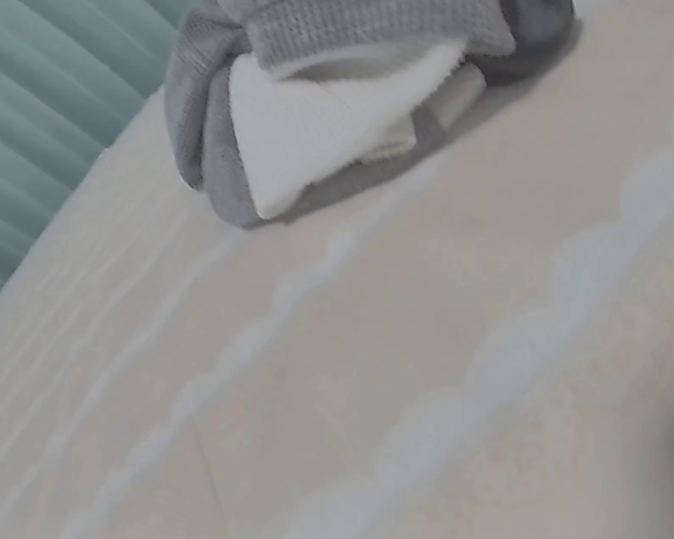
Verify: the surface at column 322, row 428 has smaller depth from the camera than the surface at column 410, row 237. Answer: Yes
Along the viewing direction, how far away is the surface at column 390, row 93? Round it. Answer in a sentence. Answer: Looking through the camera, the surface at column 390, row 93 is about 0.15 metres away.
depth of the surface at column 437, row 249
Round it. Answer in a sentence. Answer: The camera is separated from the surface at column 437, row 249 by 0.13 metres.
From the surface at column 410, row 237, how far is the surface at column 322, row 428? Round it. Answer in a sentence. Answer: The straight-line distance between the surface at column 410, row 237 and the surface at column 322, row 428 is 0.07 metres.
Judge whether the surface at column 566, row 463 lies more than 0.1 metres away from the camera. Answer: No
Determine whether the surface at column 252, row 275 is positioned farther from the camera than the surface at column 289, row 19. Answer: Yes
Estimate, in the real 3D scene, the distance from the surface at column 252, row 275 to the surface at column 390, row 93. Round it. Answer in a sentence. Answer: A string stretched from the surface at column 252, row 275 to the surface at column 390, row 93 would measure 0.09 metres.
